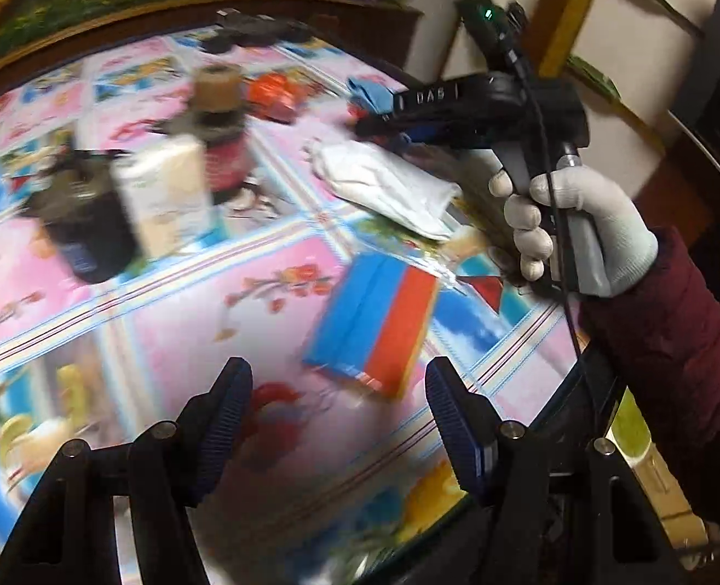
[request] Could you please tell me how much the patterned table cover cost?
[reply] I'm sorry, but the photo can't tell me what it cost.
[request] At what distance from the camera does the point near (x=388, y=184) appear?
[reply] 23.0 centimeters
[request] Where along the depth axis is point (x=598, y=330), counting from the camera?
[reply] 21.6 centimeters
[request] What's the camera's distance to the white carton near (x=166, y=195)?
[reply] 15.1 centimeters
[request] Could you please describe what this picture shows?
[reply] A gloved hand holds a black gripper device marked "DAS" over a table with a colourful patterned cover, where dark containers, a blue and red rectangular item, a white packet and other small things are lying, with another gripper's two black jaws in the foreground.
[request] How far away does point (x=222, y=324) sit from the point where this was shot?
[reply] 16.7 centimeters
